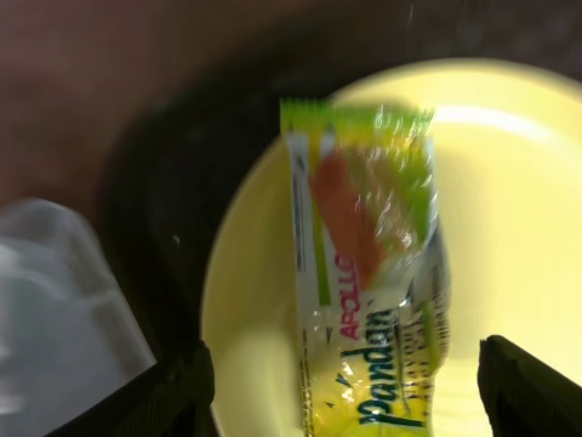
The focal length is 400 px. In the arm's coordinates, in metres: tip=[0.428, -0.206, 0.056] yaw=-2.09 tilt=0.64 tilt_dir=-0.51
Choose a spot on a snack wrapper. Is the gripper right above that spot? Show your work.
Snack wrapper: at (371, 271)
Spot straight below the gripper: (339, 338)
Error right in the picture ≈ 0.012 m
Error up in the picture ≈ 0.024 m
Picture right, in the arm's axes = (cos(yaw), sin(yaw)) = (cos(-2.09), sin(-2.09)) = (-0.496, -0.868)
Picture up, in the arm's axes = (-sin(yaw), cos(yaw)) = (0.868, -0.496)
Move = error right × picture right + error up × picture up = 0.012 × (-0.496, -0.868) + 0.024 × (0.868, -0.496) = (0.015, -0.022) m
New position = tip + move = (0.428, -0.206) + (0.015, -0.022) = (0.443, -0.228) m
Distance to move = √(0.015² + (-0.022)²) = 0.027 m
Lined up (within 0.02 m)? 0.027 ≥ 0.02, so no
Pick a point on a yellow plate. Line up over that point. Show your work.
Yellow plate: at (578, 213)
Spot straight below the gripper: (339, 338)
Error right in the picture ≈ 0.095 m
Error up in the picture ≈ 0.047 m
Picture right, in the arm's axes = (cos(yaw), sin(yaw)) = (cos(-2.09), sin(-2.09)) = (-0.496, -0.868)
Picture up, in the arm's axes = (-sin(yaw), cos(yaw)) = (0.868, -0.496)
Move = error right × picture right + error up × picture up = 0.095 × (-0.496, -0.868) + 0.047 × (0.868, -0.496) = (-0.006, -0.106) m
New position = tip + move = (0.428, -0.206) + (-0.006, -0.106) = (0.422, -0.312) m
Distance to move = √((-0.006)² + (-0.106)²) = 0.106 m
Lined up already (within 0.02 m)? 0.106 ≥ 0.02, so no
